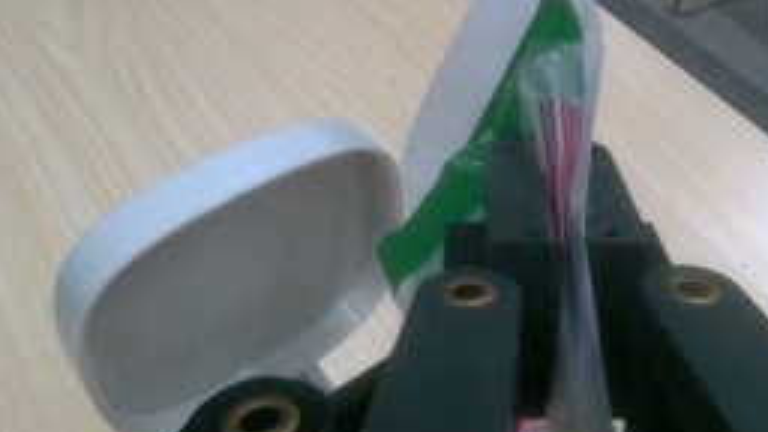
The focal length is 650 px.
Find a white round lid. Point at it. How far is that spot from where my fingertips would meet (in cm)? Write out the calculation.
Where the fingertips would meet: at (529, 191), depth ≈ 11.2 cm
White round lid: at (220, 280), depth ≈ 13.2 cm
Forward = object depth − fingertip depth = 13.2 − 11.2 = 2.0 cm
Right of the fingertips ≈ -6.1 cm
Down from the fingertips ≈ 2.0 cm
Straight-line distance = √(forward² + right² + down²) = √(2.0² + (-6.1)² + 2.0²) = 6.7 cm
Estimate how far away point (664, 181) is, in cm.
40.9
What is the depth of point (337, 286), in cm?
16.6
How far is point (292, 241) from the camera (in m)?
0.14
